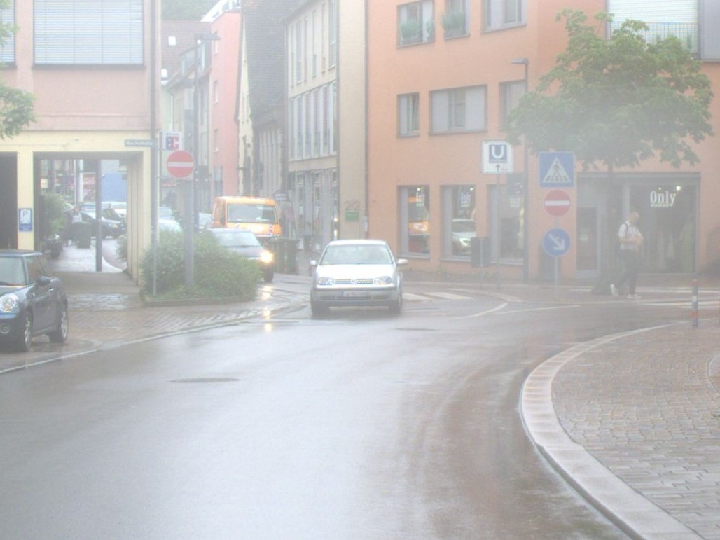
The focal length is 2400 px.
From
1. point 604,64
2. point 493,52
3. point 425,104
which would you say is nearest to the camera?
point 604,64

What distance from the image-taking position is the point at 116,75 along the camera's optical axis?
169 ft

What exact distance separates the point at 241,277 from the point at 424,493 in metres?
34.7

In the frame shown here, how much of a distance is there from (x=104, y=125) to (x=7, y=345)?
57.0ft

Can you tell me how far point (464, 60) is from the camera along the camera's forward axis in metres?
72.9

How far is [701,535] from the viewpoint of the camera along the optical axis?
40.8ft

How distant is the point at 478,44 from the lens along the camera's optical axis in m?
71.7

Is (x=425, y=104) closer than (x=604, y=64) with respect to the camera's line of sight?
No

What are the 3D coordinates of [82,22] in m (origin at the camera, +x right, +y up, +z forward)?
(-5.96, 5.31, 51.61)

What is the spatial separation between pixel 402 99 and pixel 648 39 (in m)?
25.1

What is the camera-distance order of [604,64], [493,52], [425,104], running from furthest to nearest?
[425,104] > [493,52] > [604,64]

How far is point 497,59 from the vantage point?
230ft

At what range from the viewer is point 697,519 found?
13.1 m

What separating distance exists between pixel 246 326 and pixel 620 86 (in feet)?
33.2

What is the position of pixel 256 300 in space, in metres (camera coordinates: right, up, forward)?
(-2.16, -0.63, 49.93)

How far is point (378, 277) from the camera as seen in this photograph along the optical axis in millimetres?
46276

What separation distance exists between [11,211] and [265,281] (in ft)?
35.8

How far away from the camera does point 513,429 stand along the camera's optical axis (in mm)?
57725

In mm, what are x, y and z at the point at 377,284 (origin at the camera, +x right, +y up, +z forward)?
(342, -263, 46075)

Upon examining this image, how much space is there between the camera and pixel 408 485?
15.6 m

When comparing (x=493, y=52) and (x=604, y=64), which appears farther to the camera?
(x=493, y=52)

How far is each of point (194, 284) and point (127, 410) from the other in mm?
27789
